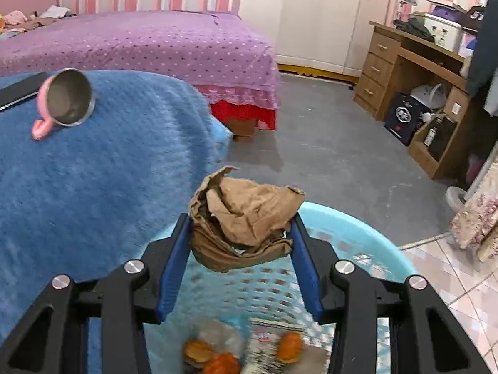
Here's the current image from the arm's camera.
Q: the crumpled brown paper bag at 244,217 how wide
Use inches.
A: ~1.7 in
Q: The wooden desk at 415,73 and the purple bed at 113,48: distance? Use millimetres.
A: ~1960 mm
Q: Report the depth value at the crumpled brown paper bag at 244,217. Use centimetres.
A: ~10.1 cm
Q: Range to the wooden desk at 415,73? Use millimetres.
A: ~1530 mm
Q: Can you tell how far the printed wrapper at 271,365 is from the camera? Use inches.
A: ~9.1 in
